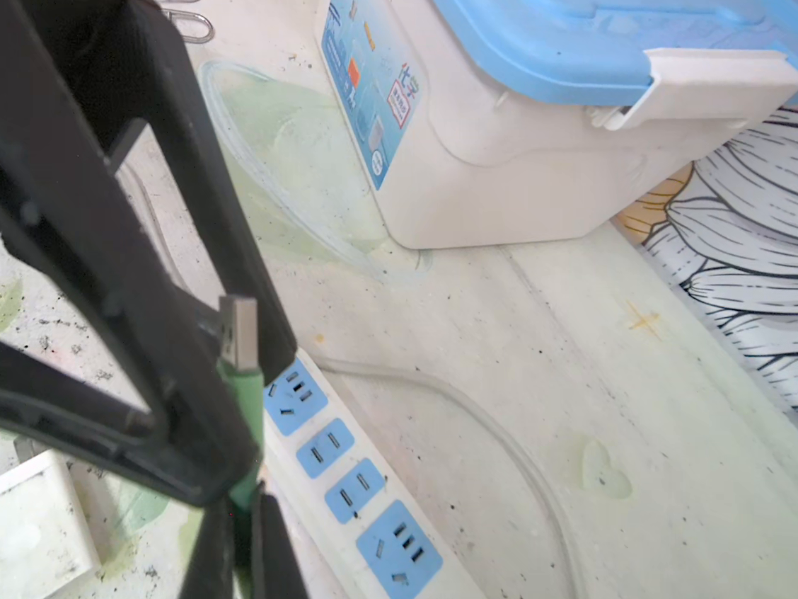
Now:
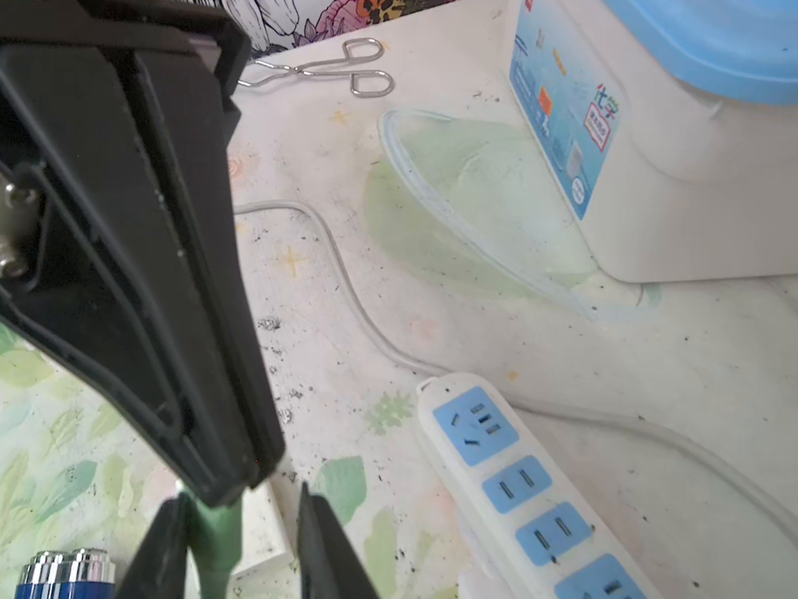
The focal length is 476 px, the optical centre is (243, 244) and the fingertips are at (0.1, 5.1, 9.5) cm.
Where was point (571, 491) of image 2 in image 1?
[369, 446]
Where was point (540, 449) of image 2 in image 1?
[344, 410]
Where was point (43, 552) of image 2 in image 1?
out of view
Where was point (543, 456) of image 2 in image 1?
[347, 416]
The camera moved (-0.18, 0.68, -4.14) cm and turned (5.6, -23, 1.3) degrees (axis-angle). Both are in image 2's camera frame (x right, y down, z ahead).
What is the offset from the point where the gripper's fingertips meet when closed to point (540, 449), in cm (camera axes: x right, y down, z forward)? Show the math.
In image 1: (344, 410)
Lens distortion: small
Corrected for the turn = (344, 410) rotated by (-5.6, 23, -1.3) degrees = (593, 500)
Parallax in x = 593 − 540 = 53 px
Pixels from centre = 593 − 243 = 350 px
Depth = (focal length × move right − pixels from centre × move ahead) / parallax = (476 × (-0.18) − 350 × (-4.14)) / 53 = (-85.68 − (-1449)) / 53 = 1363.32 / 53 = 25.7 cm
Right of the camera ≈ 16.0 cm
Down from the camera ≈ 10.3 cm
Offset = (right, down, depth) − fingertips = (16.0, 10.3, 25.7) − (0.1, 5.1, 9.5) = (15.9, 5.2, 16.2) cm
Would closing now pinch that exact spot? no
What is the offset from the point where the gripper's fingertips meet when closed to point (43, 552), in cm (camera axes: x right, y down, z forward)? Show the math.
In image 1: out of view, so can't triangulate
Depth by eye ≈ 28.2 cm
Right of the camera ≈ -11.9 cm
Down from the camera ≈ 17.0 cm
Offset = (right, down, depth) − fingertips = (-11.9, 17.0, 28.2) − (0.1, 5.1, 9.5) = (-12.0, 11.9, 18.7) cm
Would closing now pinch that exact spot? no
